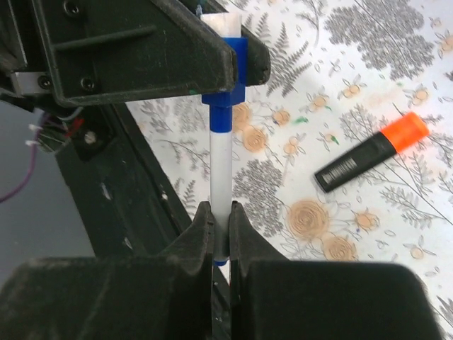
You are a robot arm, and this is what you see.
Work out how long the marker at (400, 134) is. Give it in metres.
0.11 m.

